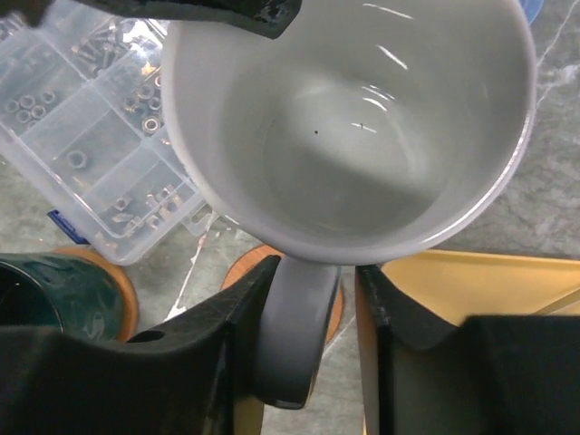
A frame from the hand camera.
[request] Compare the depth of the green mug at pixel (14, 290) and pixel (223, 20). Which is farther?
[reply] green mug at pixel (14, 290)
[request] Do you think pixel (313, 352) or pixel (135, 130) is closer to the camera?
[reply] pixel (313, 352)
[request] Estimate the camera's range to pixel (547, 285). I need it in millimetres. Number only.
[reply] 297
[request] please estimate depth for pixel (557, 30)
I need it in millimetres. Number only.
[reply] 316
